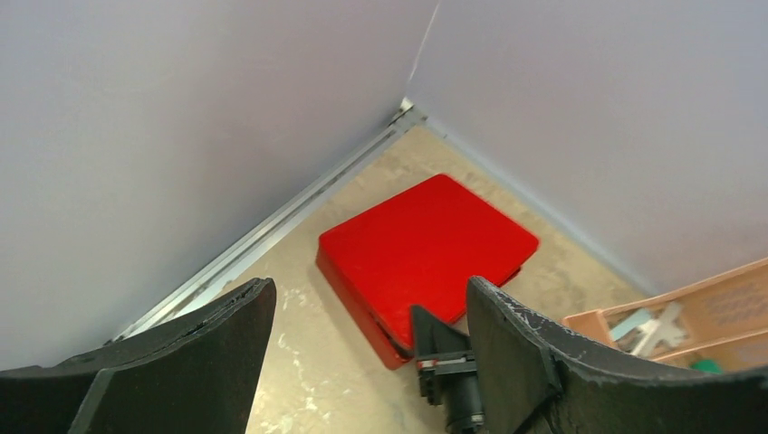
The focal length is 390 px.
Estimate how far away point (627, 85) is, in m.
0.535
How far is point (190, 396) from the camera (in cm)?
8.4
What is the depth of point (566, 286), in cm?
67.0
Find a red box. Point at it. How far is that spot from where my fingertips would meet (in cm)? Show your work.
Where the fingertips would meet: pixel (369, 286), depth ≈ 14.8 cm
Red box: pixel (401, 255), depth ≈ 52.4 cm
Forward = object depth − fingertip depth = 52.4 − 14.8 = 37.6 cm
Right of the fingertips ≈ 2.4 cm
Down from the fingertips ≈ 2.2 cm
Distance = √(forward² + right² + down²) = √(37.6² + 2.4² + 2.2²) = 37.7 cm
